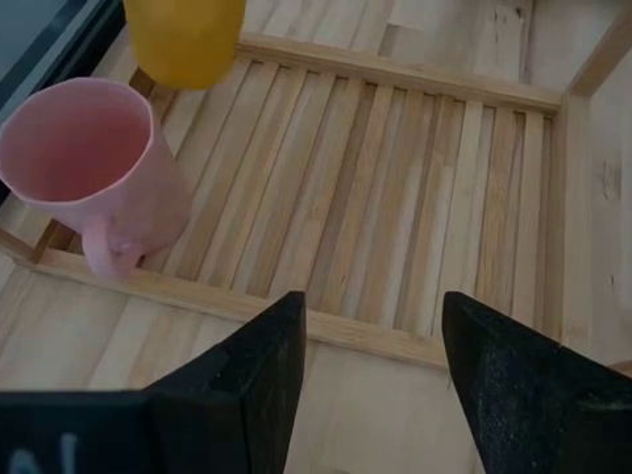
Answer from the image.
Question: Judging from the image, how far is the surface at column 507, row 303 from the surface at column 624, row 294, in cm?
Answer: 9.3

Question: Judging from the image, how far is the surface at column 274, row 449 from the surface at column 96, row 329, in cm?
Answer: 27.3

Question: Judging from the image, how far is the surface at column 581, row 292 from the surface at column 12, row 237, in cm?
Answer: 38.1

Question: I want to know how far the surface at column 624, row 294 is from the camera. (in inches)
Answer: 12.0

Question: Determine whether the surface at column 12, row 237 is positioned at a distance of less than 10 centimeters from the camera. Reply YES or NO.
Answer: NO

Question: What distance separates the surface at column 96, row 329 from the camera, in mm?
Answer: 305

